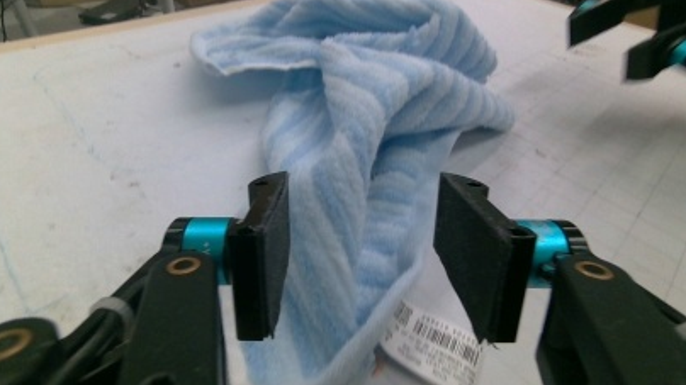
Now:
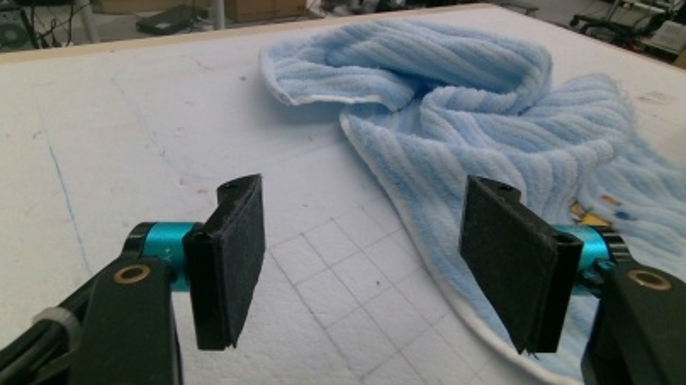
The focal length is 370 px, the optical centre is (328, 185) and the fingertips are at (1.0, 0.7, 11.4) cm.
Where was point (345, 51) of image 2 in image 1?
[279, 26]
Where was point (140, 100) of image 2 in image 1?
[66, 97]
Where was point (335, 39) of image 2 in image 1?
[267, 16]
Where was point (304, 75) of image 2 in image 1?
[236, 47]
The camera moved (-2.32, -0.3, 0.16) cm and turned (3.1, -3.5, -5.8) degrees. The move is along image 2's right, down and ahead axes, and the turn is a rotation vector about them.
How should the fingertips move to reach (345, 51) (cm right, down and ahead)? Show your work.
In image 1: (279, 26)
Lens distortion: small
Without the rotation = (279, 26) rotated by (-3.1, 3.5, 5.8) degrees = (317, 47)
Shift in x = 317 − 345 = -28 px
Pixels from centre = 317 − 328 = -11 px
Depth = (focal length × move right − pixels from centre × move ahead) ÷ shift = (370 × (-2.32) − (-11) × 0.16) ÷ (-28) = (-858.4 − (-1.76)) ÷ (-28) = -856.64 ÷ (-28) = 30.6 cm
Right of the camera = (x − centre x) × depth ÷ focal length = (345 − 328) × 30.6 ÷ 370 = 1.4 cm
Down from the camera = (y − centre y) × depth ÷ focal length = (51 − 185) × 30.6 ÷ 370 = -11.1 cm
Offset = (right, down, depth) − fingertips = (1.4, -11.1, 30.6) − (1.0, 0.7, 11.4) = (0.4, -11.8, 19.2) cm
Between the fingers? no
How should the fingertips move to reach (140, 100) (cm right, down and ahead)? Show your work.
In image 1: (66, 97)
Lens distortion: small
Without the rotation = (66, 97) rotated by (-3.1, 3.5, 5.8) degrees = (110, 97)
Shift in x = 110 − 140 = -30 px
Pixels from centre = 110 − 328 = -218 px
Depth = (focal length × move right − pixels from centre × move ahead) ÷ shift = (370 × (-2.32) − (-218) × 0.16) ÷ (-30) = (-858.4 − (-34.88)) ÷ (-30) = -823.52 ÷ (-30) = 27.5 cm
Right of the camera = (x − centre x) × depth ÷ focal length = (140 − 328) × 27.5 ÷ 370 = -14.0 cm
Down from the camera = (y − centre y) × depth ÷ focal length = (100 − 185) × 27.5 ÷ 370 = -6.3 cm
Offset = (right, down, depth) − fingertips = (-14.0, -6.3, 27.5) − (1.0, 0.7, 11.4) = (-15.0, -7.0, 16.1) cm
Between the fingers? no
